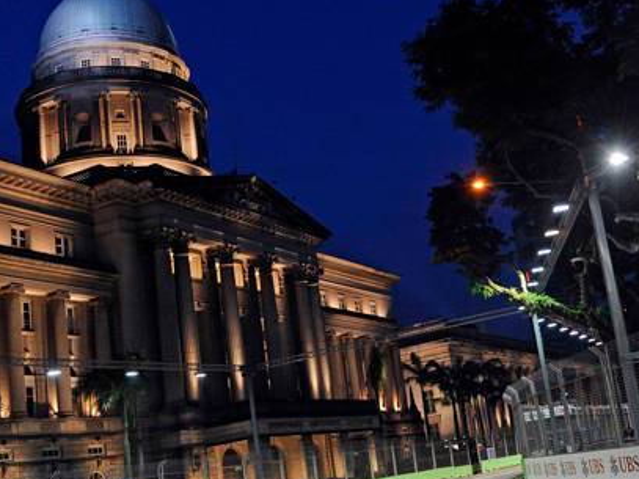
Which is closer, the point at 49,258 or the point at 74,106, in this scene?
the point at 49,258

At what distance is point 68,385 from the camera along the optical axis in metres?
58.7

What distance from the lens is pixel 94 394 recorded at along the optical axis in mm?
55174

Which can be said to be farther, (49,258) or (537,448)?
(49,258)

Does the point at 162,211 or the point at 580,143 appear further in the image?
the point at 162,211

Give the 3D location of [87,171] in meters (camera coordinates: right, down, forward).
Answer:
(-18.85, -5.49, 74.44)

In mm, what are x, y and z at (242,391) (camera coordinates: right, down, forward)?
(-5833, 11613, 69006)

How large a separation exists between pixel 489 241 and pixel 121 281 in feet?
107

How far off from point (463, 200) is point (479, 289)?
4677 mm

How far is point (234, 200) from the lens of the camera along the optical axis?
73.2 meters

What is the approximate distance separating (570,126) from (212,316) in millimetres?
42748

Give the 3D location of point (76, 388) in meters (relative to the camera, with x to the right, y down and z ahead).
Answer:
(-14.67, 9.02, 55.34)

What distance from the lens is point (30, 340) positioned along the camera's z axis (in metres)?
58.4

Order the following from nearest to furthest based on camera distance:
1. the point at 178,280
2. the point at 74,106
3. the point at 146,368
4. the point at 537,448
the point at 537,448 → the point at 146,368 → the point at 178,280 → the point at 74,106

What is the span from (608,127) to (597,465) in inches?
517

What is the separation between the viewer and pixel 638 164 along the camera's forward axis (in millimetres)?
30710

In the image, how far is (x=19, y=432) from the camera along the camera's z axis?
53.1 metres

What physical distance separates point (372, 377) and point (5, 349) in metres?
33.1

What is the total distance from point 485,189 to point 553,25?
8589 mm

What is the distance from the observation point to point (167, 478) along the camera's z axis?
40888 millimetres

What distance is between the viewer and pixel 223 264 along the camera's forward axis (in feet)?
233

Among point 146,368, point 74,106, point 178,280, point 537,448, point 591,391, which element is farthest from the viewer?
point 74,106

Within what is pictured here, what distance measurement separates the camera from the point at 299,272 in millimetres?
79454
